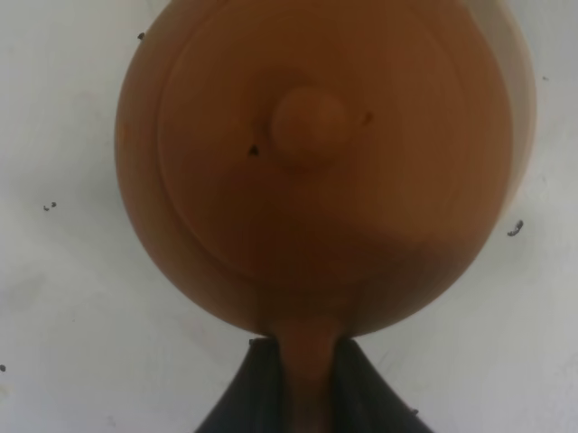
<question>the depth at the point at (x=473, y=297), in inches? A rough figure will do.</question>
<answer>7 in.</answer>
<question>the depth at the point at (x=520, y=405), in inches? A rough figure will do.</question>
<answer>8 in.</answer>
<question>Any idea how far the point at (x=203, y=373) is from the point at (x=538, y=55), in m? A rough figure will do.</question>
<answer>0.16 m.</answer>
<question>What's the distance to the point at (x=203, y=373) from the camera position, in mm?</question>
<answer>210 mm.</answer>
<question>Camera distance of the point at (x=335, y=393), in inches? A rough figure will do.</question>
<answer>4 in.</answer>
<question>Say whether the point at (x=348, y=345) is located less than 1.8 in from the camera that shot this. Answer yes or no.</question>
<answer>No.</answer>
